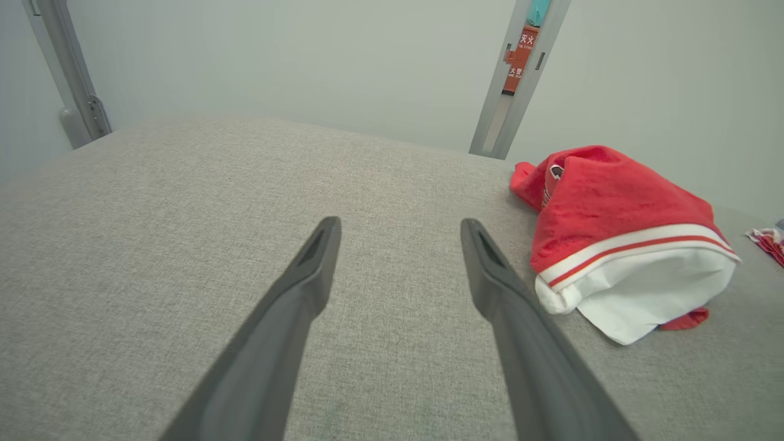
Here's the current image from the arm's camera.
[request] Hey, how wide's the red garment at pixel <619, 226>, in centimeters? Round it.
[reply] 12 centimeters
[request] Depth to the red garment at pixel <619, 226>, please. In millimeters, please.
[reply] 208 millimeters
